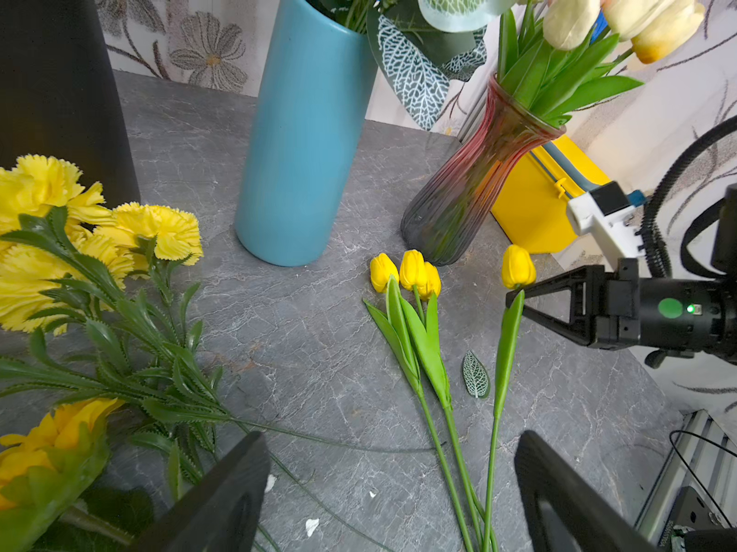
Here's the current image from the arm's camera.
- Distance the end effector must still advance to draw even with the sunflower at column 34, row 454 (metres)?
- ~0.025m.
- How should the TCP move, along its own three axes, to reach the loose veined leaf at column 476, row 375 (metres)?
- 0.102m right; 0.172m down; 0.206m forward.
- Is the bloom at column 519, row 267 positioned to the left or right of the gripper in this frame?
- Right.
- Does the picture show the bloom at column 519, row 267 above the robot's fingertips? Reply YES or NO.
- YES.
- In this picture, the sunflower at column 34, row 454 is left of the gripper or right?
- Left.
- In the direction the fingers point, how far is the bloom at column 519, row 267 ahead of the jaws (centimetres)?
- ~21.9cm.
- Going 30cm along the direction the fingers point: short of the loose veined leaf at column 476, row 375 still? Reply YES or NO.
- NO.
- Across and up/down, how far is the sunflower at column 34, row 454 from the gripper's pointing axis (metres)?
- 0.156m left; 0.040m down.
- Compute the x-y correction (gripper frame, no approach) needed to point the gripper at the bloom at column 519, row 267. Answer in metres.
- 0.133m right; 0.049m down.
